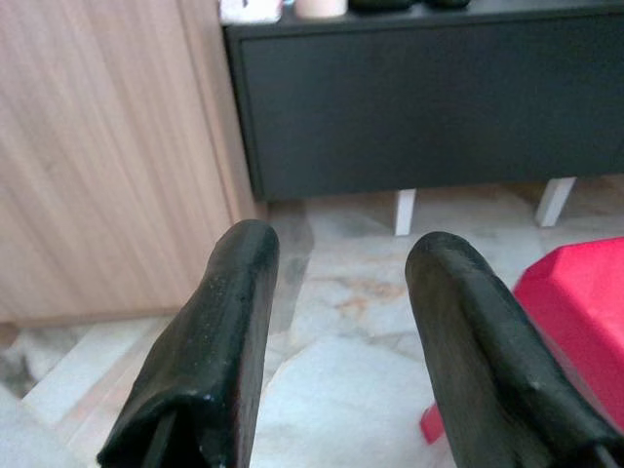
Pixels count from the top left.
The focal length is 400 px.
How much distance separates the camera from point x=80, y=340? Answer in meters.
Depth: 0.859 meters.
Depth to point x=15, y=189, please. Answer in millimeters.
Close to 595 millimeters.
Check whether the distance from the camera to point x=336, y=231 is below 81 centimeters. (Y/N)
N
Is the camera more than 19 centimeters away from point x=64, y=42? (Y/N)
Y
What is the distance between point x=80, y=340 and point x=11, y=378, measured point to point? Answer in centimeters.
13.4 centimeters or so.
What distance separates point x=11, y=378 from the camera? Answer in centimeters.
79.7 centimeters, roughly.
